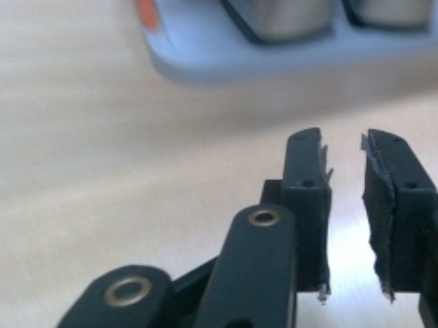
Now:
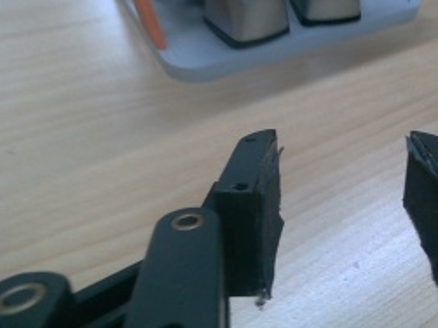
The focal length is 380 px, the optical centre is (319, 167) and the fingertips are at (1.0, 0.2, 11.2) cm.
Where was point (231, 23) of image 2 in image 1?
[254, 8]
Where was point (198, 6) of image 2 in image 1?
out of view
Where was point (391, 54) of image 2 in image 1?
out of view
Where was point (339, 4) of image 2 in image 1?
[405, 4]
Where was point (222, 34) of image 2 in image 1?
[241, 21]
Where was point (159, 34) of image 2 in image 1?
[151, 5]
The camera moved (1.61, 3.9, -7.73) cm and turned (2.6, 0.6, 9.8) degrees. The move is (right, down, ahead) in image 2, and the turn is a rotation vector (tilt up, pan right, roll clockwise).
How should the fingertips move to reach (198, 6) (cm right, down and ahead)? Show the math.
Match in image 1: out of view, so can't triangulate
Estimated depth: about 31.4 cm
Right of the camera: about -10.1 cm
Down from the camera: about -13.5 cm
From the fingertips = (right, down, depth) - fingertips = (-10.1, -13.5, 31.4) - (1.0, 0.2, 11.2) = (-11.1, -13.7, 20.2) cm
Would closing now pinch that exact spot? no
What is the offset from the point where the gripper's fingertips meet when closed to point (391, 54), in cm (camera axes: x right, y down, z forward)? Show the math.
Match in image 1: out of view, so can't triangulate
Estimated depth: about 30.9 cm
Right of the camera = (x - centre x) * depth / focal length = (391 - 319) * 30.9 / 380 = 5.9 cm
Down from the camera = (y - centre y) * depth / focal length = (54 - 167) * 30.9 / 380 = -9.2 cm
From the fingertips = (right, down, depth) - fingertips = (5.9, -9.2, 30.9) - (1.0, 0.2, 11.2) = (4.9, -9.4, 19.7) cm
Would closing now pinch that exact spot? no
